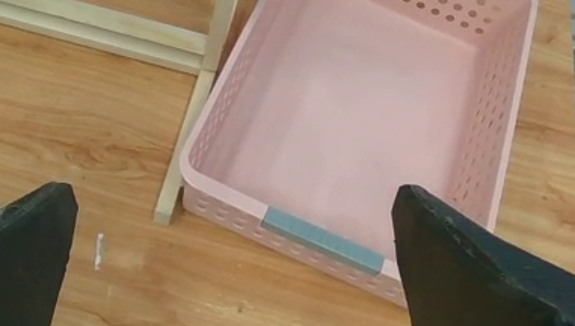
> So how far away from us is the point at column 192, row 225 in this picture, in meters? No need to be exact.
0.48 m
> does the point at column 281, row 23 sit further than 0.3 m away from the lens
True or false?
true
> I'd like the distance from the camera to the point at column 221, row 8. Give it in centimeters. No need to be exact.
45 cm
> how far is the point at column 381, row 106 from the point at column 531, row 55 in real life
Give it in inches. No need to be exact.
7 in
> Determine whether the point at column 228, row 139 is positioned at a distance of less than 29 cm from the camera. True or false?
false
